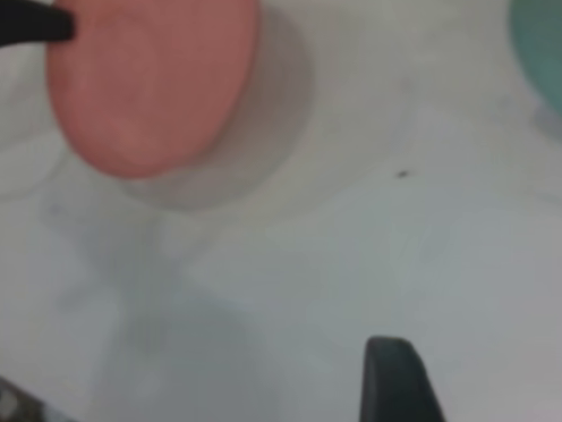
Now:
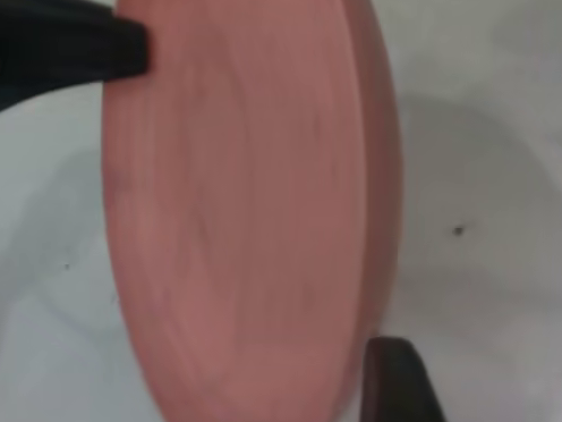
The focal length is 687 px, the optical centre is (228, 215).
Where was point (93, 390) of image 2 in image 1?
[94, 320]
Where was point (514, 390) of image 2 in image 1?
[449, 295]
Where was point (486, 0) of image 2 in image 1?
[428, 26]
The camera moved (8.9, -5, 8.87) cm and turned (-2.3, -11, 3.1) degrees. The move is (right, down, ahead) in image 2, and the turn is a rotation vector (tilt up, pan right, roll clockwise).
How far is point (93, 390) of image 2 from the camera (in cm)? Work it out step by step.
Match in image 1: (94, 320)
Lens distortion: small
Without the rotation = (94, 320) rotated by (2.3, 11, -3.1) degrees = (233, 294)
Disparity in x = 233 - 93 = 140 px
Pixels from centre = 233 - 228 = 5 px
Depth = (focal length × move right - pixels from centre × move ahead) / disparity = (687 × 8.9 - 5 × 8.87) / 140 = (6114.3 - 44.35) / 140 = 6069.95 / 140 = 43.4 cm
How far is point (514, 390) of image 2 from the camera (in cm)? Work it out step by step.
Match in image 1: (449, 295)
Lens distortion: small
Without the rotation = (449, 295) rotated by (2.3, 11, -3.1) degrees = (609, 256)
Disparity in y = 256 - 390 = -134 px
Pixels from centre = 256 - 215 = 41 px
Depth = (focal length × move down - pixels from centre × move ahead) / disparity = (687 × (-5) - 41 × 8.87) / (-134) = (-3435 - 363.67) / (-134) = -3798.67 / (-134) = 28.3 cm
